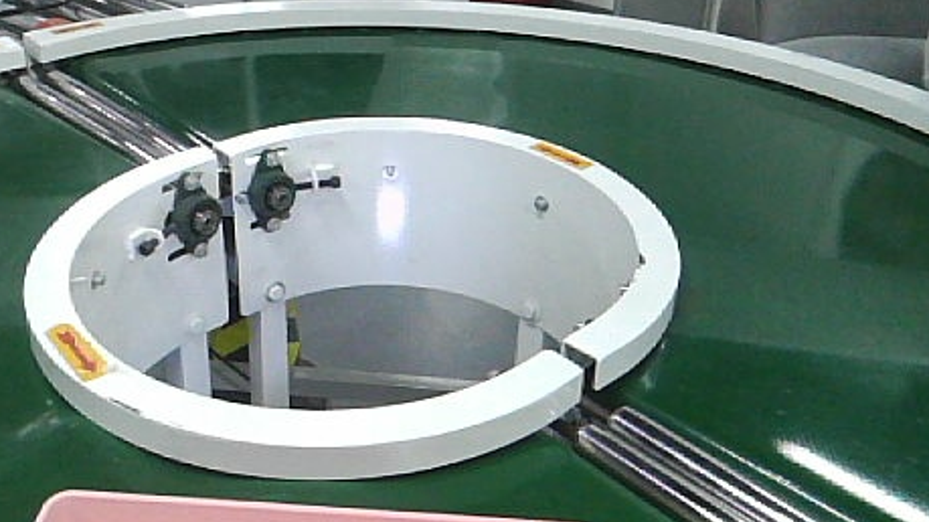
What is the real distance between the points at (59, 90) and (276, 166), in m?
0.53
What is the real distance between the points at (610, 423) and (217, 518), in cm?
37.8
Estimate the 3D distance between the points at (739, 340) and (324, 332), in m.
1.45
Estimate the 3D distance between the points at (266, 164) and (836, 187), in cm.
68.2
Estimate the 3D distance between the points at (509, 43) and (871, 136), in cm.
58.8
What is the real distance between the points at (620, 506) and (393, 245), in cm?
63.0
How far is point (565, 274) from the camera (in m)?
1.17
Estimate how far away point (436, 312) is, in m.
2.43
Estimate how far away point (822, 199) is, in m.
1.15
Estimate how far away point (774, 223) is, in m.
1.13
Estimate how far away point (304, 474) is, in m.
0.73
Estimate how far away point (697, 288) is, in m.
0.99
